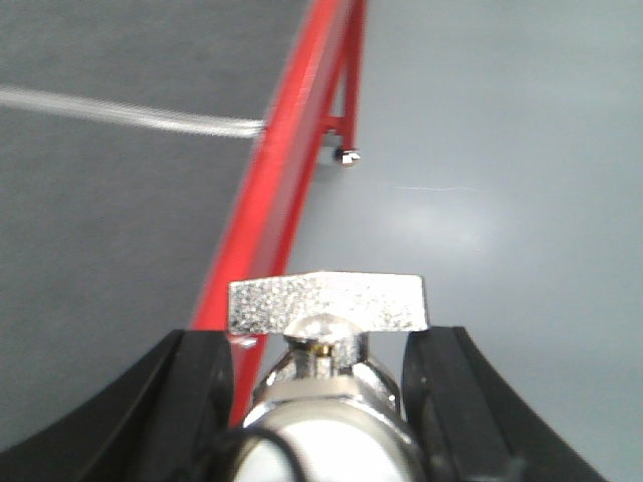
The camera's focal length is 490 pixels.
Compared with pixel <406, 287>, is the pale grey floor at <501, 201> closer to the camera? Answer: no
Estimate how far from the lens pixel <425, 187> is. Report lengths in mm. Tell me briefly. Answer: The distance between the lens and pixel <425, 187> is 1542 mm.
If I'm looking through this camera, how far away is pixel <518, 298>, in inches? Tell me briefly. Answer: In camera coordinates, pixel <518, 298> has a depth of 53.6 in.
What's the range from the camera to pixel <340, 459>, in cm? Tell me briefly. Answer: The distance between the lens and pixel <340, 459> is 8.4 cm.
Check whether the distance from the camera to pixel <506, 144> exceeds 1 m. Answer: yes
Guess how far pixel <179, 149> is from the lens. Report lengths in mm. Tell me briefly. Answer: Pixel <179, 149> lies at roughly 590 mm from the camera.
